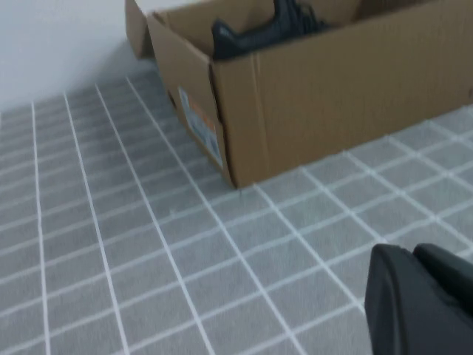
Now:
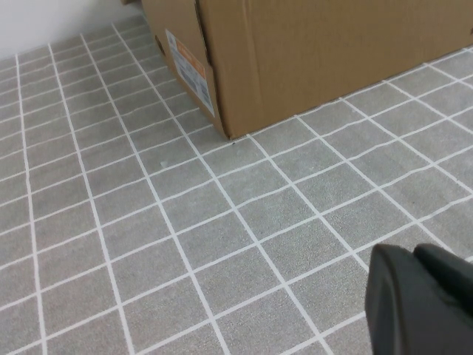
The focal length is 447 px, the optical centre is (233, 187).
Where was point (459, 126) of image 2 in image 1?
[459, 182]
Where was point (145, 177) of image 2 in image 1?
[154, 224]
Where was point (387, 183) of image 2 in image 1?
[390, 234]
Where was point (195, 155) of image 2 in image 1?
[203, 204]
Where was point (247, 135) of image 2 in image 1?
[254, 184]
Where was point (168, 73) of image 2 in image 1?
[179, 124]
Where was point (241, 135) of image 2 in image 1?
[248, 184]
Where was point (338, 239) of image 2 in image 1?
[343, 289]
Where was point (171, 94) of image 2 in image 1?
[181, 143]
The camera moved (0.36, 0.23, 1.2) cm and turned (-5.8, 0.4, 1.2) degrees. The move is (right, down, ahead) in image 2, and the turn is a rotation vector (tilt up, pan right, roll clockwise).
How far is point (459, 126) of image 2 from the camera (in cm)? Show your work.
In image 1: (459, 182)
Lens distortion: small
Without the rotation = (459, 182) rotated by (5.8, -0.4, -1.2) degrees = (456, 132)
Shift in y = 132 - 126 = 6 px, too small to triangulate
Depth ≈ 36.1 cm
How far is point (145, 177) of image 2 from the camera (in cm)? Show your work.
In image 1: (154, 224)
Lens distortion: small
Without the rotation = (154, 224) rotated by (5.8, -0.4, -1.2) degrees = (151, 180)
Shift in x = 151 - 145 = 6 px, too small to triangulate
Depth ≈ 38.3 cm
